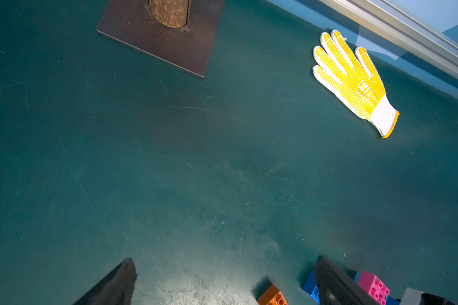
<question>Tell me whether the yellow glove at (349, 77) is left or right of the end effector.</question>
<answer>right</answer>
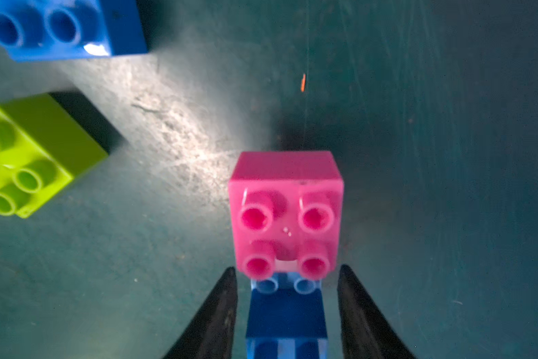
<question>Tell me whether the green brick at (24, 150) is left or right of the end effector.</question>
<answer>left</answer>
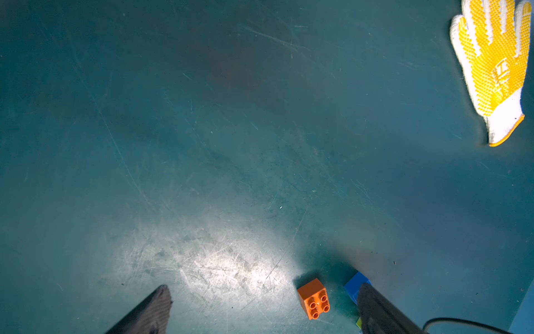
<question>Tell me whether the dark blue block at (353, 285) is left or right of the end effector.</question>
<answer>right</answer>
